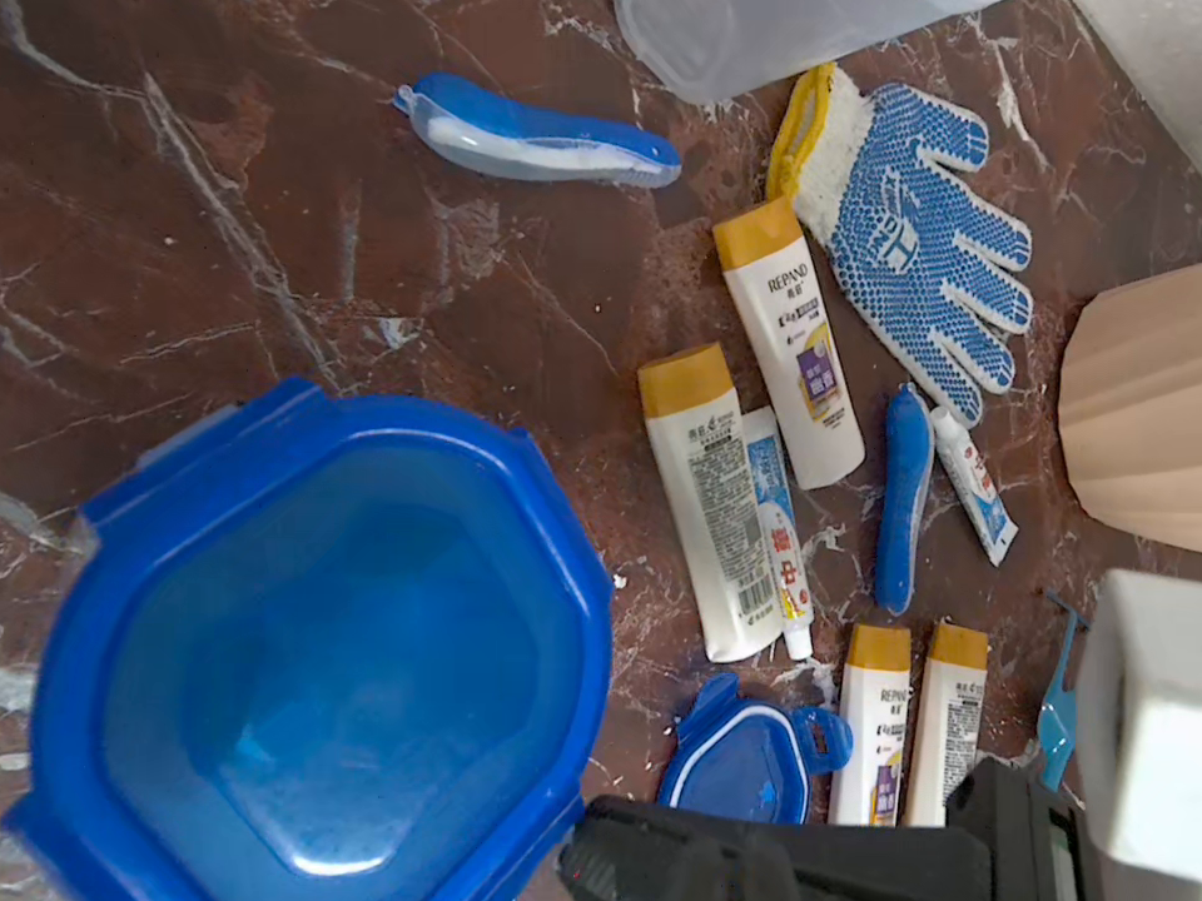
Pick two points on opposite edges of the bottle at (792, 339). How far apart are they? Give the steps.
Real size ≈ 11.8 cm
Opposite edges: (748, 211), (841, 478)
Apparent size = √((841 − 748)² + (478 − 211)²) = 283 px
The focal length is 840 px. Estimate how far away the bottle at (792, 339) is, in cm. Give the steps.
Distance = focal length × real size / apparent size = 840 × 11.8 / 283 = 35.0 cm
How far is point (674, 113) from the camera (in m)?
0.35
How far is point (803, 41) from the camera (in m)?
0.29
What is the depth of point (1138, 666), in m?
0.11
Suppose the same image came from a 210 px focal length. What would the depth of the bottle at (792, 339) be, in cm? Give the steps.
Distance = focal length × real size / apparent size = 210 × 11.8 / 283 = 8.8 cm
